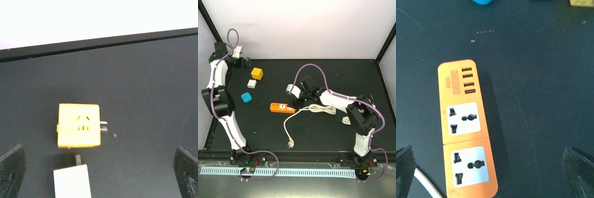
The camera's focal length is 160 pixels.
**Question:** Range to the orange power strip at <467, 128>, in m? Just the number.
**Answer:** 0.17

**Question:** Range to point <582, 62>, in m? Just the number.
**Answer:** 0.26

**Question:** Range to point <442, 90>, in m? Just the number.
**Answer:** 0.19

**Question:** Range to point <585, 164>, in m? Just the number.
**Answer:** 0.08

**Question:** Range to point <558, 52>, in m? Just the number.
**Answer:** 0.27

